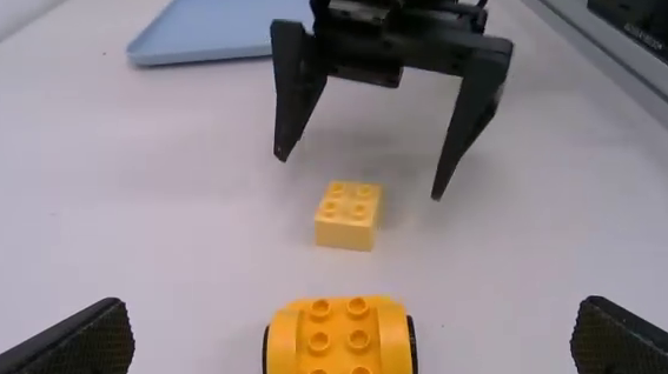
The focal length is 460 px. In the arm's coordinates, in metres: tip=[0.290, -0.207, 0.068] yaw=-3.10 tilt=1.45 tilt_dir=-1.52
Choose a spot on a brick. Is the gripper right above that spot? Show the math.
Brick: pixel (349, 214)
Where the gripper would land: below the image
Gap right in the image ≈ -0.012 m
Gap up in the image ≈ 0.132 m
Image right, in the arm's axes = (cos(yaw), sin(yaw)) = (cos(-3.10), sin(-3.10)) = (-0.999, -0.042)
Image up, in the arm's axes = (-sin(yaw), cos(yaw)) = (0.042, -0.999)
Move = gap right × image right + gap up × image up = -0.012 × (-0.999, -0.042) + 0.132 × (0.042, -0.999) = (0.018, -0.131) m
New position = tip + move = (0.290, -0.207) + (0.018, -0.131) = (0.308, -0.338) m
Distance to move = √(0.018² + (-0.131)²) = 0.132 m
Lined up (within 0.02 m)? 0.132 ≥ 0.02, so no
